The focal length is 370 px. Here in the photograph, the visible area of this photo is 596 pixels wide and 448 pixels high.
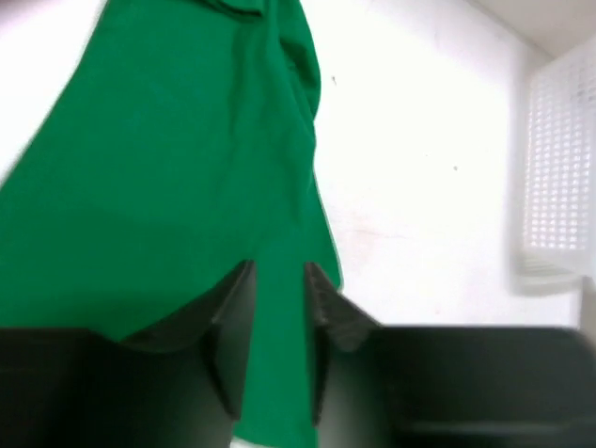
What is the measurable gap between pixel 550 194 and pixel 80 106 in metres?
0.57

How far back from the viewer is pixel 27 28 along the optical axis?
23.7 cm

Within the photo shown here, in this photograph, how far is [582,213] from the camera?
471 mm

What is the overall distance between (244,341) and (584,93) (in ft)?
1.83

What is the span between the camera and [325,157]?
0.37 metres

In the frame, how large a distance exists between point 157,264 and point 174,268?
0.01 meters

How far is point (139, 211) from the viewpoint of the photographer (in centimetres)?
27.1

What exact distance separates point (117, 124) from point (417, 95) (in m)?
0.34

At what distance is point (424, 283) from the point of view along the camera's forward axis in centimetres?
45.5

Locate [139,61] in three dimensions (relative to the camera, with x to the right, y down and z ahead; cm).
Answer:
(-11.8, -12.1, 27.2)

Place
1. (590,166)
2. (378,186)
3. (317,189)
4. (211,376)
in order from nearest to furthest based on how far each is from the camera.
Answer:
1. (211,376)
2. (317,189)
3. (378,186)
4. (590,166)

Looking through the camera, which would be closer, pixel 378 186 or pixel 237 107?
pixel 237 107

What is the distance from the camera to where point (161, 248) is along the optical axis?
10.91 inches

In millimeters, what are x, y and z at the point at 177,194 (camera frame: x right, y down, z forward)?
(-94, -23, 287)

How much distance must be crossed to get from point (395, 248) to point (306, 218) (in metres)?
0.14

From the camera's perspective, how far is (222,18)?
30.6cm

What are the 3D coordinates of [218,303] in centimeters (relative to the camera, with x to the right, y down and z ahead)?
(-2.1, 2.1, 9.7)

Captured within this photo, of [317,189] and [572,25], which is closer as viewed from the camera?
[317,189]

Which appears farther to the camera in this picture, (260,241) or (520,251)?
(520,251)

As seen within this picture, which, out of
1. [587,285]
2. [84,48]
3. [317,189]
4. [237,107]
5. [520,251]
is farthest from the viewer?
[587,285]

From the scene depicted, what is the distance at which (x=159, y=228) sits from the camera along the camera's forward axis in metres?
0.28

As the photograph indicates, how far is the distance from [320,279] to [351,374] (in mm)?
71

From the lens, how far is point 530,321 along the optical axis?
1.972ft
